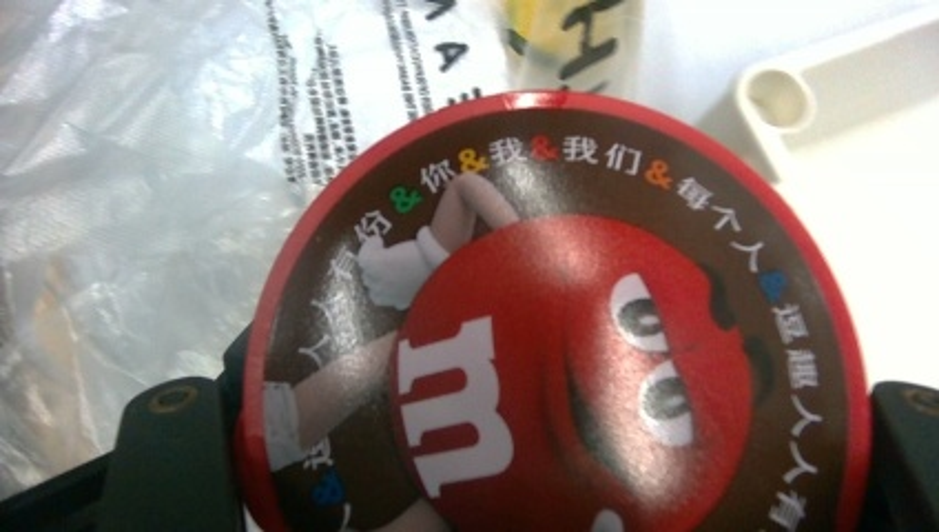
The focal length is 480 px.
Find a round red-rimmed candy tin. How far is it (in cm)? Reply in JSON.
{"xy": [556, 357], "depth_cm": 4.4}
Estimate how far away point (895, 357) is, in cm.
18.2
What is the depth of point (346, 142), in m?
0.19
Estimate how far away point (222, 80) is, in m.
0.19
